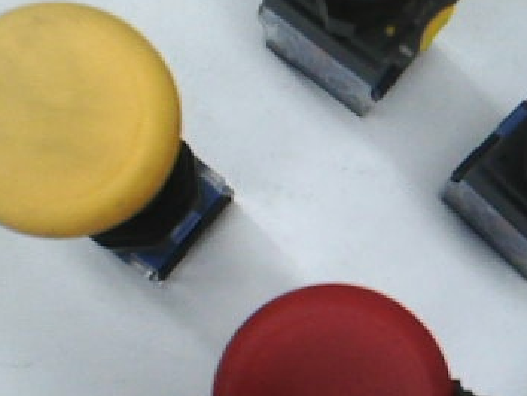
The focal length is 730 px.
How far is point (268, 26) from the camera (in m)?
0.18
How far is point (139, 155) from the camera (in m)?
0.12
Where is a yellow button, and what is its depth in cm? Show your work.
Position in the image: (58, 116)
Opposite edges: (57, 2), (57, 237)
Apparent span = 237 - 2 = 235 px
Actual span ≈ 3.7 cm
Distance = focal length × actual span / apparent span = 730 × 3.7 / 235 = 11.5 cm
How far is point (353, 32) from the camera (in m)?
0.15
